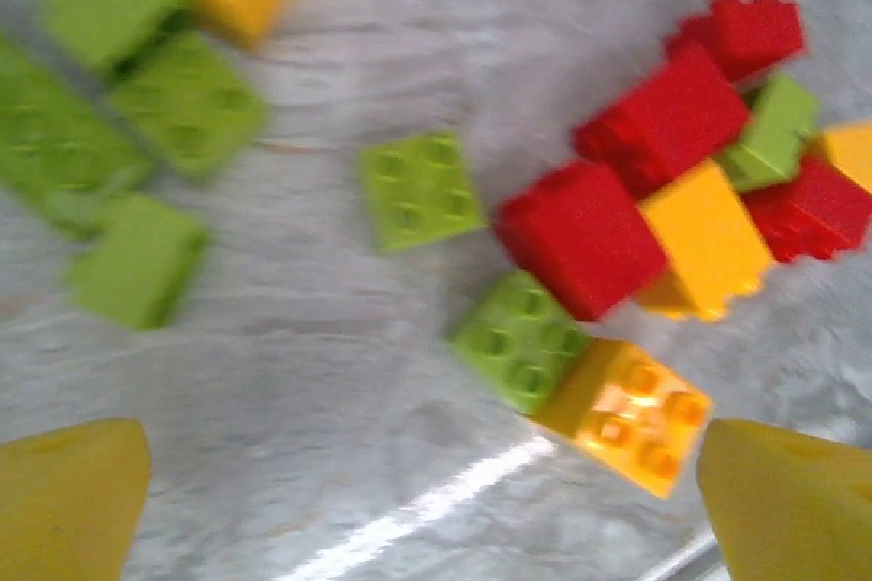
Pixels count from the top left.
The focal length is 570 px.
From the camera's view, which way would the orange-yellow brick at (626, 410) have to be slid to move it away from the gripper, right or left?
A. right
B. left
A
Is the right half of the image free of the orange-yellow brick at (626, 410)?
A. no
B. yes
A
